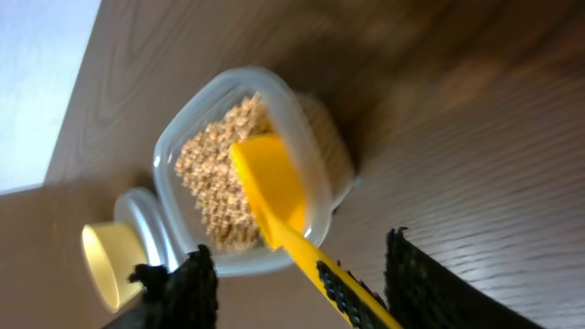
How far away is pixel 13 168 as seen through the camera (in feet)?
2.66

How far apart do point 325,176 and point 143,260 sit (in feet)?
1.13

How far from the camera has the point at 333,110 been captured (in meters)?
0.21

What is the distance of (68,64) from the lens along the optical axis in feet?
1.68

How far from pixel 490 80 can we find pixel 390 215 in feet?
0.32

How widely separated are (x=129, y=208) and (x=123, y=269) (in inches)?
3.06

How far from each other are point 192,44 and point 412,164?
0.24 metres

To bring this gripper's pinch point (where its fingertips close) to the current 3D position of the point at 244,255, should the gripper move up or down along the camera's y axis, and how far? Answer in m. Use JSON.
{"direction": "down", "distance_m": 0.030}

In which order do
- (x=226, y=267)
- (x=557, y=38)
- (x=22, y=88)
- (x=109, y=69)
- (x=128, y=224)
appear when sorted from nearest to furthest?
(x=557, y=38) < (x=226, y=267) < (x=128, y=224) < (x=109, y=69) < (x=22, y=88)

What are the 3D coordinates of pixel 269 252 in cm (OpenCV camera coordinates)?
(-1.3, 5.6, 18.6)

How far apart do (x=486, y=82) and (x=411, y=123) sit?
4.3cm

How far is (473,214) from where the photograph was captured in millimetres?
166

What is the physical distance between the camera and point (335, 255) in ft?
0.78

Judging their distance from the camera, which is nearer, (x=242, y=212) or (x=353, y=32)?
(x=353, y=32)

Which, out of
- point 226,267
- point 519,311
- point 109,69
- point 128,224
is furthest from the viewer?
point 109,69

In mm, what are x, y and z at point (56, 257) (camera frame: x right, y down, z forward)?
(-768, 311, 967)

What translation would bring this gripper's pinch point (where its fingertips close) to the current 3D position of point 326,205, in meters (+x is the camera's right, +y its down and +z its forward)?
(0.019, -0.013, 0.056)

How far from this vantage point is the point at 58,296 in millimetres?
935

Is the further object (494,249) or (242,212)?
(242,212)

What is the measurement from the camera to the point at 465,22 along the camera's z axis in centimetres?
15.0

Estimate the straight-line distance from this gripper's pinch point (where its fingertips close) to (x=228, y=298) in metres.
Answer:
0.30

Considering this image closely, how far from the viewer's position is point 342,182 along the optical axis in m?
0.19

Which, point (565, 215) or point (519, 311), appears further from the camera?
point (519, 311)

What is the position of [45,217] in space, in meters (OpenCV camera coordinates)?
(-0.821, 0.182, 0.986)

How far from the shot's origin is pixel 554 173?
0.459 feet

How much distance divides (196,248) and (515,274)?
215mm

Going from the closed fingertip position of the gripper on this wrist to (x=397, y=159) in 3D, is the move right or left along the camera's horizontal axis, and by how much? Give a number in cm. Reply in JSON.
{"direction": "right", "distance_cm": 6.9}
